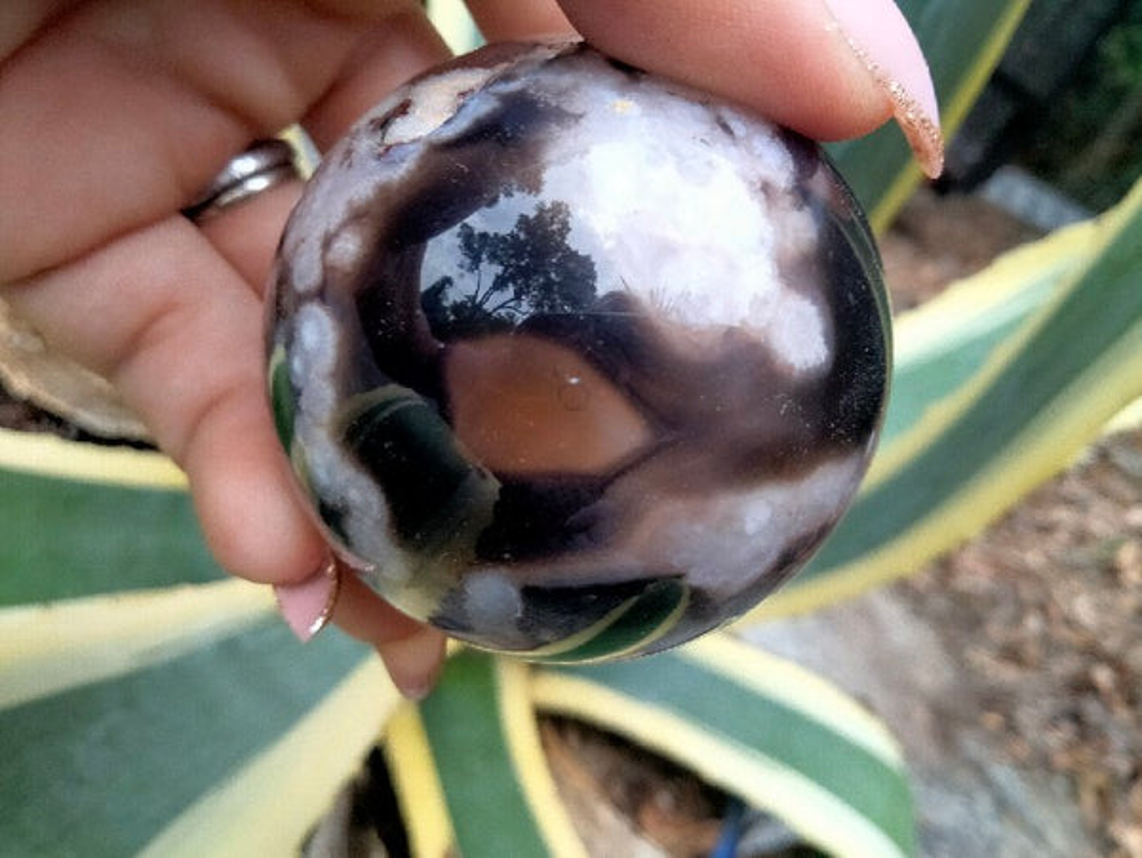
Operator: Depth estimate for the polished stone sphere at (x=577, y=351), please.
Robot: 17 cm.
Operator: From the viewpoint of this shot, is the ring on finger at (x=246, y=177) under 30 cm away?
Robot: Yes.
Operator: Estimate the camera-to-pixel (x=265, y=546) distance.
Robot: 22 cm.
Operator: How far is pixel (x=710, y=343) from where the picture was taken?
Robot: 17 cm.
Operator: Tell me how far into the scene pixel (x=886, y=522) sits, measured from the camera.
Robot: 29 cm.
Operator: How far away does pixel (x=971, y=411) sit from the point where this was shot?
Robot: 28 cm.
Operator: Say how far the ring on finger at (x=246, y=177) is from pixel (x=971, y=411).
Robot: 10 cm.
